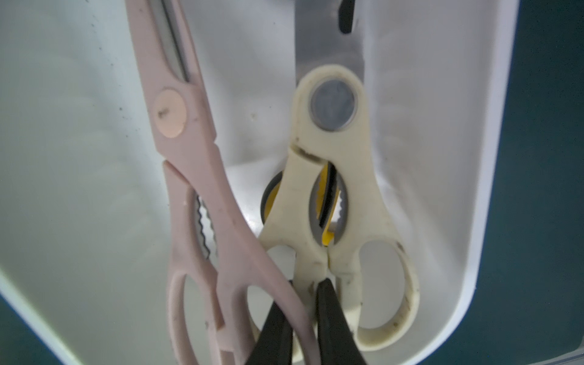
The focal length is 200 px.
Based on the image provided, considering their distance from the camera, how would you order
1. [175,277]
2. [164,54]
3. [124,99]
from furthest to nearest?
[124,99] > [175,277] > [164,54]

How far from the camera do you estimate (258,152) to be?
12.4 centimetres

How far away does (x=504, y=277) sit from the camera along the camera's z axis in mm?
178

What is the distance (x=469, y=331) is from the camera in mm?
196

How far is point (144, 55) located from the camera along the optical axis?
65mm

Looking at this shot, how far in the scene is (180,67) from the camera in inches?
2.55

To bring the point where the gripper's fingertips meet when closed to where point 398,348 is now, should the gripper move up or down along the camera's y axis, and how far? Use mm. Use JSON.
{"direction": "down", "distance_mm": 24}

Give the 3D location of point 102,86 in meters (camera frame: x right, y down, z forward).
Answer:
(-0.095, -0.043, 0.101)

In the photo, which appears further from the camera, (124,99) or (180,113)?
(124,99)

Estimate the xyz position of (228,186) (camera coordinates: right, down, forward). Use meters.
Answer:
(-0.023, 0.002, 0.071)

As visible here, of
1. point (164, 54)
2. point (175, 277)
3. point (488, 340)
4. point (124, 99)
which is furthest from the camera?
point (488, 340)

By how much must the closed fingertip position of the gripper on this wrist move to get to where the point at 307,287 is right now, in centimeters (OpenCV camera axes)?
(0.5, -1.1, -1.4)

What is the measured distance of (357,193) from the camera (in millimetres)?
78

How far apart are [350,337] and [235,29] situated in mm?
130

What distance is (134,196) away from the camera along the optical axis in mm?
109

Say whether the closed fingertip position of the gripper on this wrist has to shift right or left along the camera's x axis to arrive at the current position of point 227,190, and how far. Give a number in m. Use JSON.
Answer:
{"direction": "left", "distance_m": 0.024}

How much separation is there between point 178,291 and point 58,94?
0.094 metres

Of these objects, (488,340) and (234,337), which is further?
(488,340)

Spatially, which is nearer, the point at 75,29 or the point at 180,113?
the point at 180,113

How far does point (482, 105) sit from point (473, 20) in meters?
0.025

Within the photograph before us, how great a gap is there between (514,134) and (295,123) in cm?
16.1

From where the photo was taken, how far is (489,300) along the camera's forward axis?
0.186 meters

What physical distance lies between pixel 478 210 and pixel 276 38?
4.51 inches

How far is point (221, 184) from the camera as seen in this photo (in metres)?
0.069

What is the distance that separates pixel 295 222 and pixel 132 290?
0.092 m

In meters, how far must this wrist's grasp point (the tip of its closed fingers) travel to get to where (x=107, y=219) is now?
0.096

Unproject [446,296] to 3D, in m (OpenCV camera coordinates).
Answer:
(0.065, 0.047, 0.088)
